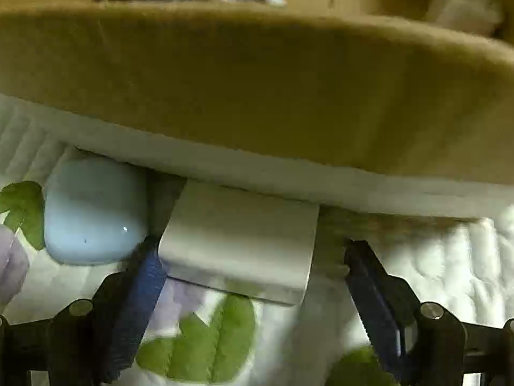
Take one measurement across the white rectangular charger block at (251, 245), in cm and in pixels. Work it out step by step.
Real size ~ 5.2 cm
Edges: (164, 228), (311, 258)
Size in pixels = sqrt((311 - 164)**2 + (258 - 228)**2) = 150 px
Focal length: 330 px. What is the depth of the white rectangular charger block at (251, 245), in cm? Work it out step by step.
Distance from the camera = focal length * real size / size in pixels = 330 * 5.2 / 150 = 11.4 cm
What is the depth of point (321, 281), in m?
0.119
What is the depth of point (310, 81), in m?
0.053
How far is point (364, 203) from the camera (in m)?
0.105
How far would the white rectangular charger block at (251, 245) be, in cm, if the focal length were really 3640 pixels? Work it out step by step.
Distance from the camera = focal length * real size / size in pixels = 3640 * 5.2 / 150 = 126.2 cm
